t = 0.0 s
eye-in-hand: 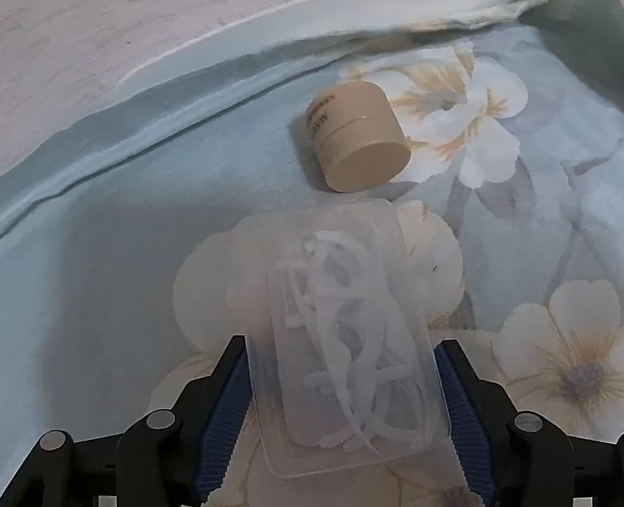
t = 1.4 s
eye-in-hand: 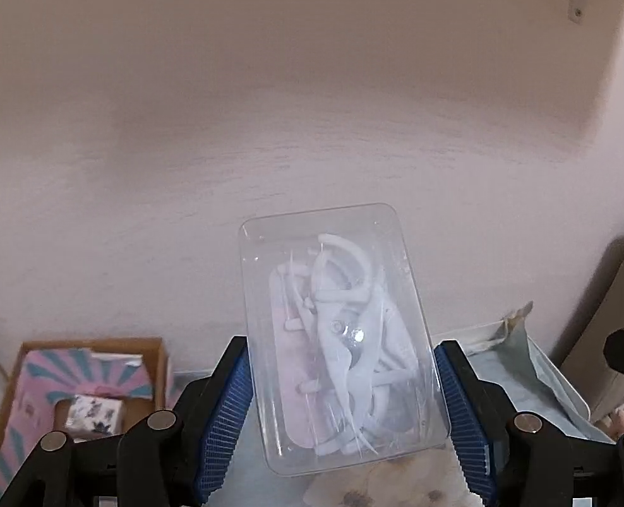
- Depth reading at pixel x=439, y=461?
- about 0.394 meters
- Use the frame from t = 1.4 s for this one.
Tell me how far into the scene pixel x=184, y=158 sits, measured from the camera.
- about 0.311 meters
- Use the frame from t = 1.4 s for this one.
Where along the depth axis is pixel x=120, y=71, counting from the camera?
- about 0.257 meters
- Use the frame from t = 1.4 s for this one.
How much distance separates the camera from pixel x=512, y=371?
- about 0.512 meters
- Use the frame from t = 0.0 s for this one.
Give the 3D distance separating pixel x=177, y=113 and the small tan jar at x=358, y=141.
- about 0.093 meters
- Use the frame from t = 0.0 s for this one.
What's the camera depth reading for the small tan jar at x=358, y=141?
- about 0.140 meters
